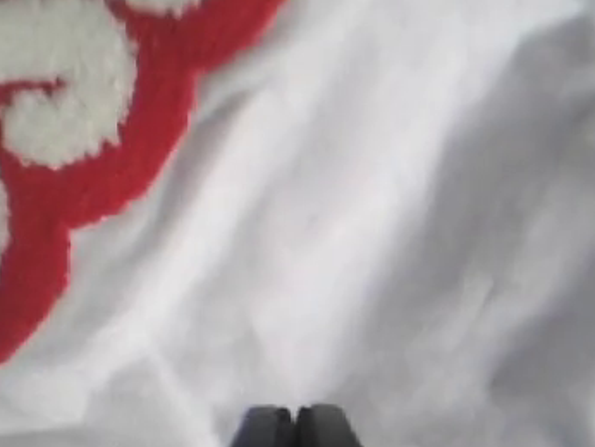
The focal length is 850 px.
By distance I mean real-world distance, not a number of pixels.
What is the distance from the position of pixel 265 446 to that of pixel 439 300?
0.087 m

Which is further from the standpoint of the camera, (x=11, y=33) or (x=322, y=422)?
(x=11, y=33)

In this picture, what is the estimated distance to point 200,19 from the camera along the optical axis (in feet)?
0.507

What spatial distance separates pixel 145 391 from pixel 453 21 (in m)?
0.100

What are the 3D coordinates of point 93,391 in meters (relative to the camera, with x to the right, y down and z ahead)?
(-0.041, 0.034, 0.170)

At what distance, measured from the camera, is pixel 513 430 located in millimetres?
177

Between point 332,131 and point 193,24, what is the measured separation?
0.037m

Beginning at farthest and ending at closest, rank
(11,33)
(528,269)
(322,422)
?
(528,269) > (11,33) > (322,422)

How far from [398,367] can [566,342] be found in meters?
0.035

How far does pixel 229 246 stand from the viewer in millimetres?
174

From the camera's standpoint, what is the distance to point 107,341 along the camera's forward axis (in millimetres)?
166

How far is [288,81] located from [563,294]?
0.233ft

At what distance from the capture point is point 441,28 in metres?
0.177

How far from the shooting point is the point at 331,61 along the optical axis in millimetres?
168

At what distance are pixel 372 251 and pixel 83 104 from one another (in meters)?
0.068

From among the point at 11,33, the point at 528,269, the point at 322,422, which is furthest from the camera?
the point at 528,269

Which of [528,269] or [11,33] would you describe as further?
[528,269]

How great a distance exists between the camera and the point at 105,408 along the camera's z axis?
0.566 ft

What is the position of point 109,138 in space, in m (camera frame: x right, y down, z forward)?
(-0.035, -0.016, 0.157)

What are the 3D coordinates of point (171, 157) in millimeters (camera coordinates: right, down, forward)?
(-24, -13, 161)

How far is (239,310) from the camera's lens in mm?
180

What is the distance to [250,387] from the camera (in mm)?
181

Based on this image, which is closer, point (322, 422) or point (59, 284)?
point (322, 422)
